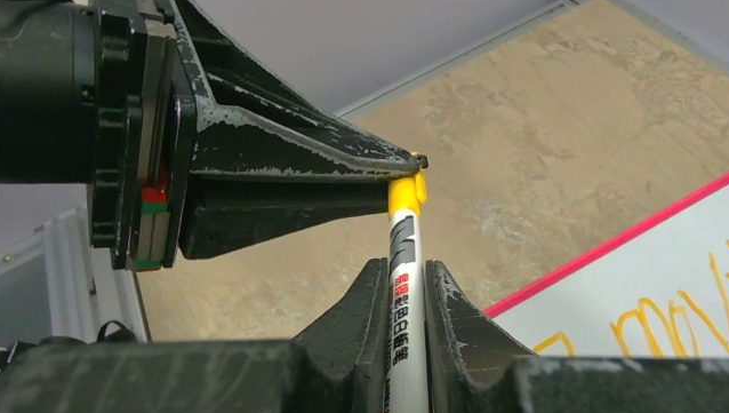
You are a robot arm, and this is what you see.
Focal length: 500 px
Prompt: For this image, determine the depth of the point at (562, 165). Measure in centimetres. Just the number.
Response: 52.4

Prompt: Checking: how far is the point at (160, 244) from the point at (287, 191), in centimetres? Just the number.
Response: 4.1

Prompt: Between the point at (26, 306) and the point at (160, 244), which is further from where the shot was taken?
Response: point at (26, 306)

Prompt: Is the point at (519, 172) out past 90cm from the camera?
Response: no

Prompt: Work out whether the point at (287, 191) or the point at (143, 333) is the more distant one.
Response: point at (143, 333)

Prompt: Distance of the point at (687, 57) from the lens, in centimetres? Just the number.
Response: 56.9

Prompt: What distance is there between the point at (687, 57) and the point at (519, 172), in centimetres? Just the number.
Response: 27.5

